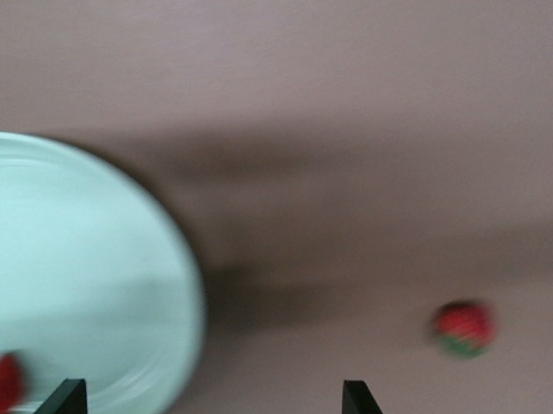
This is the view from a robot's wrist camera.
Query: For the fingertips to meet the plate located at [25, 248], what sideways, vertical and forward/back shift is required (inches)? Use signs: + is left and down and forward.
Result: [+4.5, -1.7, +3.4]
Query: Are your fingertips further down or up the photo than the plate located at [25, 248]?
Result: down
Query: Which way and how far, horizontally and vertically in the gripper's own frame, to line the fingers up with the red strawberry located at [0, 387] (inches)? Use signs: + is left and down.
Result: [+5.3, +1.7]
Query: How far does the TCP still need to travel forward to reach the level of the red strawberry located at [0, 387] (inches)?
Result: 3.4
